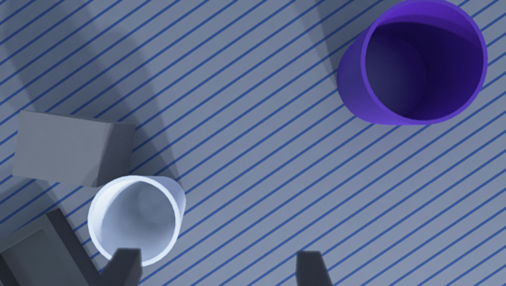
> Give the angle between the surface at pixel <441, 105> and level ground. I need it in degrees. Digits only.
89
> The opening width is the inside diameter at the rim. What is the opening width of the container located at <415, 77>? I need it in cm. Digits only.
8.1
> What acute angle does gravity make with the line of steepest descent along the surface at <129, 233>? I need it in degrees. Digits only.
7
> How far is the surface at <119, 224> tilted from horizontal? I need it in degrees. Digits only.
83
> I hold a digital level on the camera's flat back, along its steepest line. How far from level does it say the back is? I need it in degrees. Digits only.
2
